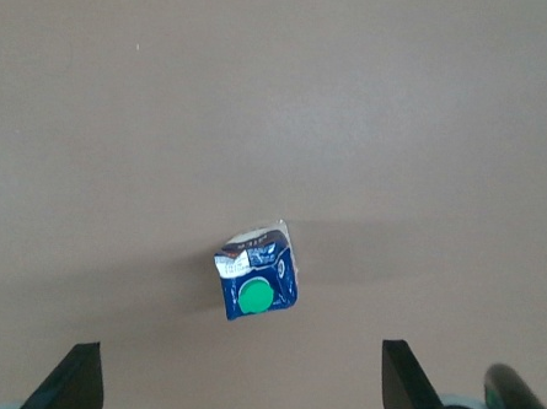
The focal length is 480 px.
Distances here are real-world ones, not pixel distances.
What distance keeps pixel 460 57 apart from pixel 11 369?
0.761 metres

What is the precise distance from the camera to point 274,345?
0.671m

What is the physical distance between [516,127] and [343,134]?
0.240m

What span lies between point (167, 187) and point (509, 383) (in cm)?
48.8

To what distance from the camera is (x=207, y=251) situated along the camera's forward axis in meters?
0.662

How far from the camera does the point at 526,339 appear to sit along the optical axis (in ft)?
2.193

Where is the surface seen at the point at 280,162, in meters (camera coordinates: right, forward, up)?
(0.010, 0.653, 0.058)

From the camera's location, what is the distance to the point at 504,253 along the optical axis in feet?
2.166

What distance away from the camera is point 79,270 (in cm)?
66.5

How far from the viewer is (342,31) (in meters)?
0.640

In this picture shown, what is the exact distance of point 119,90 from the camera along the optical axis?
648 millimetres

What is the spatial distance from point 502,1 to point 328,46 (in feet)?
0.812

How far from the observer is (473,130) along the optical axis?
2.128 ft

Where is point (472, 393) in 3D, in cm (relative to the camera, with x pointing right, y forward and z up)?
(27.7, 67.4, -26.3)

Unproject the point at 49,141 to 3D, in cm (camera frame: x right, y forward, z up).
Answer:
(-31.1, 65.3, 8.7)

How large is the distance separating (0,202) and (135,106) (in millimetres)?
232

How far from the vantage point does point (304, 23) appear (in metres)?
0.640

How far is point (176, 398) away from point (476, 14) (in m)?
0.676
